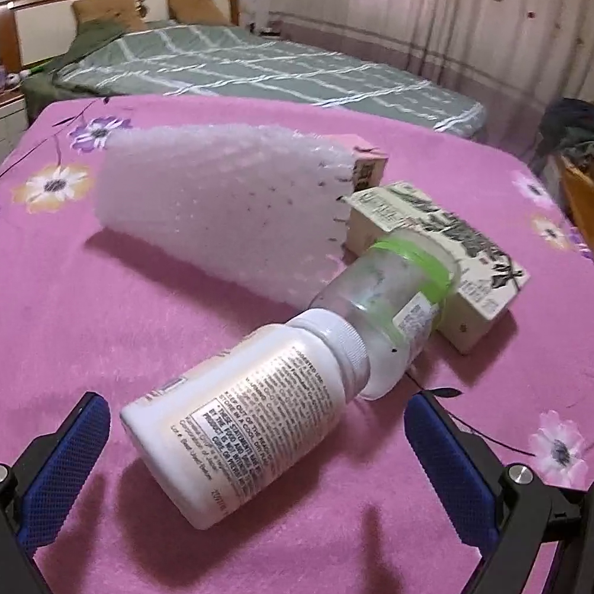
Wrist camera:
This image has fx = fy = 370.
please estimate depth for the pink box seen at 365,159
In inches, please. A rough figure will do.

9

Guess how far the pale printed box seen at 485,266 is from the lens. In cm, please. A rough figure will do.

18

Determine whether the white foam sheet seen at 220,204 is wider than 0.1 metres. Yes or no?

No.

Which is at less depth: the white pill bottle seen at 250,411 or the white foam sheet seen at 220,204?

white pill bottle

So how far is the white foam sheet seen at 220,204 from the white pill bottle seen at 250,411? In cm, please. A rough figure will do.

11

